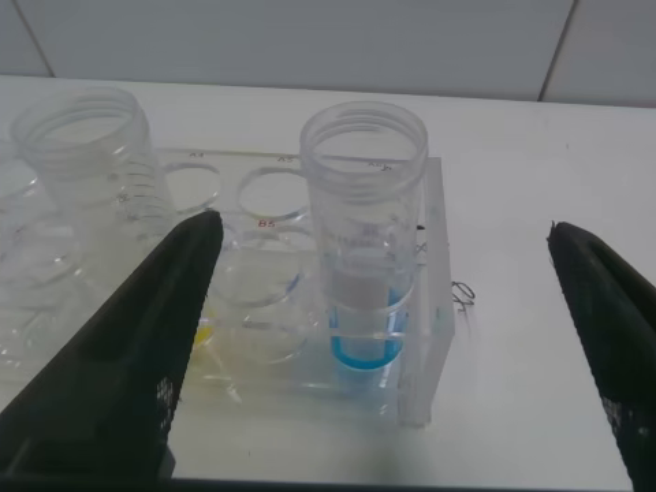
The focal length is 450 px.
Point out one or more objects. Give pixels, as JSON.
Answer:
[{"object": "clear tube rack", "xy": [422, 342]}]

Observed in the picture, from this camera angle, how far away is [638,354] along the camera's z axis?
3.11 inches

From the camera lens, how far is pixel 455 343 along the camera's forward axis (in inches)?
8.03

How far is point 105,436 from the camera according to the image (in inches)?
2.60

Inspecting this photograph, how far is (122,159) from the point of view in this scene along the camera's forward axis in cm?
12.2

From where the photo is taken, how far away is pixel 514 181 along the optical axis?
11.00 inches

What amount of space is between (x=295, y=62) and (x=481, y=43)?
138 mm

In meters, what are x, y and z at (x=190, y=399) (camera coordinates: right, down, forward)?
(-0.058, 0.065, 0.190)

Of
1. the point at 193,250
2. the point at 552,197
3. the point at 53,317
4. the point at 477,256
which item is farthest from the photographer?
the point at 552,197

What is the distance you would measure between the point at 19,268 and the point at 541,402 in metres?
0.26

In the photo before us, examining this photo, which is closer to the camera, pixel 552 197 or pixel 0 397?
pixel 0 397

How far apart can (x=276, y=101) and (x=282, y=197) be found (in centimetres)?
11.1

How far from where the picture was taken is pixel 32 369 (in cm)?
20.2

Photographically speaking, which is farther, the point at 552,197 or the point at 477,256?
the point at 552,197

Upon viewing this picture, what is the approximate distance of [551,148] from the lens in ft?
0.98

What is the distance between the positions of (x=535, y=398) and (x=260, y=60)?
298 millimetres

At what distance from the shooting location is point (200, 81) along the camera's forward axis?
364 mm

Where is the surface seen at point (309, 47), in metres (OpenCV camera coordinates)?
(-0.013, -0.149, 0.333)
